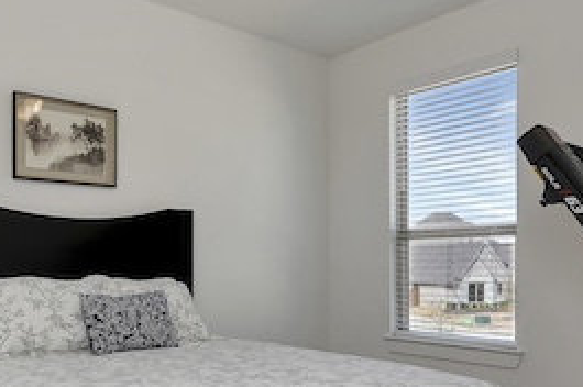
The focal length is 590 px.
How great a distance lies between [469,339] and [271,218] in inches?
58.8

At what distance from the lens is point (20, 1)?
2.99 meters

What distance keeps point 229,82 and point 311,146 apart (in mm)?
861

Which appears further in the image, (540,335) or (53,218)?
(540,335)

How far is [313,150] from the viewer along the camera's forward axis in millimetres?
4585

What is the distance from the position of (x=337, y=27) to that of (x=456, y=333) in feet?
7.06

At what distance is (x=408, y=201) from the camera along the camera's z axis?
427 centimetres

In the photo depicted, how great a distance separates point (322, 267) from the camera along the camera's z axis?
4.53 metres

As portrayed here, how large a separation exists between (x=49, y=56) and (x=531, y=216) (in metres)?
2.83

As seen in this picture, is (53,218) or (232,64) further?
(232,64)

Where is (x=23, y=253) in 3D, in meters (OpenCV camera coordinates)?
(-1.37, 0.31, 2.78)

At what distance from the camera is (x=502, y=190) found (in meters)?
3.80

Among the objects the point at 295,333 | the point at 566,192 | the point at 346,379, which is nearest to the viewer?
the point at 346,379

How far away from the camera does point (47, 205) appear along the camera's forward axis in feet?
9.77

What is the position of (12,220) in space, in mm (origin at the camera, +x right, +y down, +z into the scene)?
(-1417, 137, 2763)

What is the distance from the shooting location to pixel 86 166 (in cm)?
316

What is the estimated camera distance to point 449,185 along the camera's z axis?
13.3ft

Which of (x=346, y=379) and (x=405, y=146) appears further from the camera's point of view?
(x=405, y=146)

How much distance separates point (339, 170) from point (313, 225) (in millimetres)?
461

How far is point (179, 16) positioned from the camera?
378cm

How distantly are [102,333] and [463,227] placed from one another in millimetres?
2441

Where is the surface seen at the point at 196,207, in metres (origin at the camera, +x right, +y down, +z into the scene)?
(-0.63, 0.10, 3.75)

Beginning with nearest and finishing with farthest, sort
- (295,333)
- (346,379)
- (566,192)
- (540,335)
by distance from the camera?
1. (346,379)
2. (566,192)
3. (540,335)
4. (295,333)
